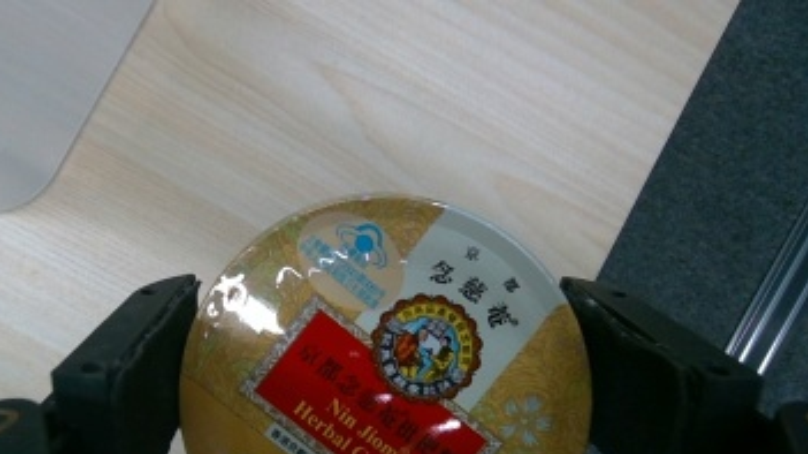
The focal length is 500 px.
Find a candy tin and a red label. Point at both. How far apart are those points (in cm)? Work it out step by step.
Candy tin: at (385, 381), depth ≈ 7.1 cm
Red label: at (397, 436), depth ≈ 7.2 cm
Gap across the image ≈ 0.8 cm
Depth gap = 7.2 − 7.1 = 0.1 cm
Straight-line distance = √(gap across the image² + depth gap²) = √(0.8² + 0.1²) = 0.8 cm
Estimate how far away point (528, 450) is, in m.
0.07
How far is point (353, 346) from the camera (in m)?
0.07
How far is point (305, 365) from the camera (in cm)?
7.1
